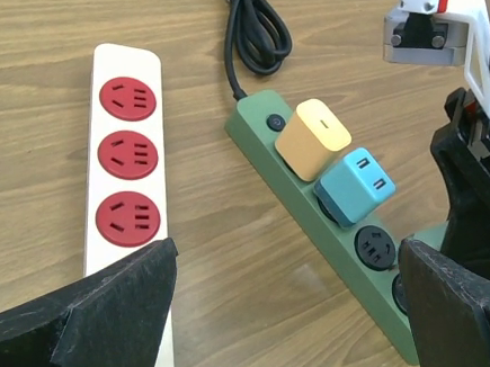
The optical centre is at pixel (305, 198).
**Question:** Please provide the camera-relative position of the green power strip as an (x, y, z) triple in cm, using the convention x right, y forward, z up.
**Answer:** (-4.4, 34.0, 5.5)

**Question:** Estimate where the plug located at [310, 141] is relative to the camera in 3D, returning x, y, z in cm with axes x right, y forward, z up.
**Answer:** (0.4, 30.5, 4.0)

